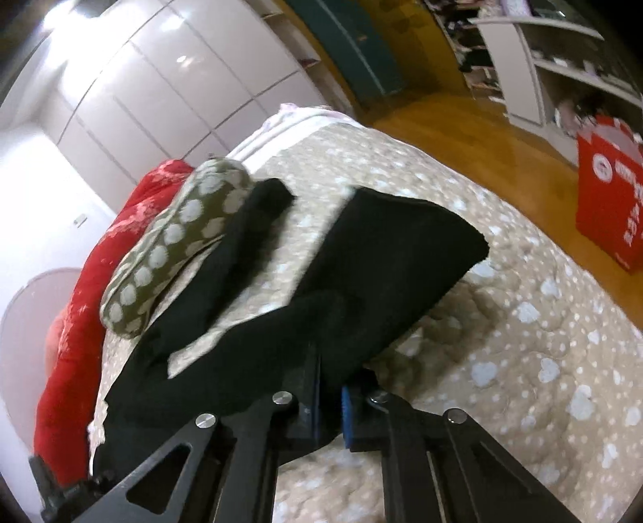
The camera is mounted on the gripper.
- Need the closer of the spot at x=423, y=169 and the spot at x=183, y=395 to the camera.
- The spot at x=183, y=395, I think.
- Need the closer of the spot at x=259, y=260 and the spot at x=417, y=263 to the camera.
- The spot at x=417, y=263, I think.
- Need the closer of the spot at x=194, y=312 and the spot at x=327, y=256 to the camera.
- The spot at x=327, y=256, I think.
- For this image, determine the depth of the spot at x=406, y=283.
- That's 4.3 inches.
